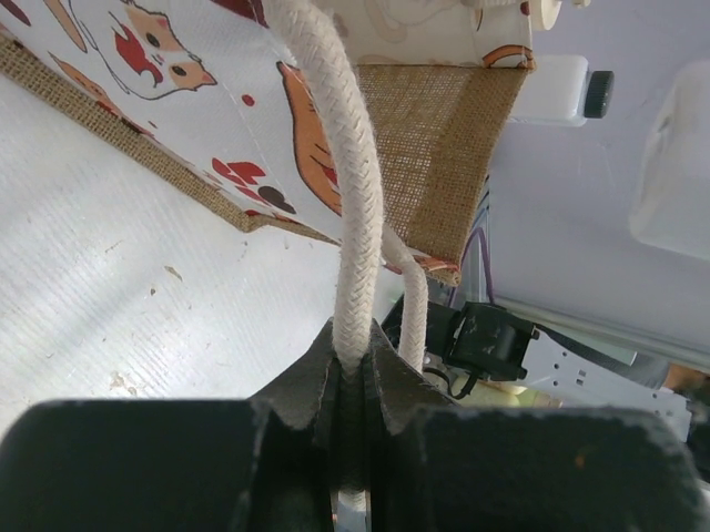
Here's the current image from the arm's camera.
What distance is there between the spot at (88, 376) and the spot at (497, 40)?
[A] 13.9 cm
[B] 56.7 cm
[C] 28.0 cm
Answer: C
Estimate the distance that separates the spot at (215, 287) and the spot at (357, 448).
[A] 21.3 cm
[B] 6.9 cm
[C] 12.1 cm
Answer: A
From the camera, how far is the spot at (357, 448)?
[A] 9.7 cm
[B] 2.1 cm
[C] 4.5 cm
Answer: A
How far is the spot at (88, 376) from me, looking through this camera?
[A] 44.9 cm
[B] 22.7 cm
[C] 175.4 cm
[D] 88.7 cm
Answer: B
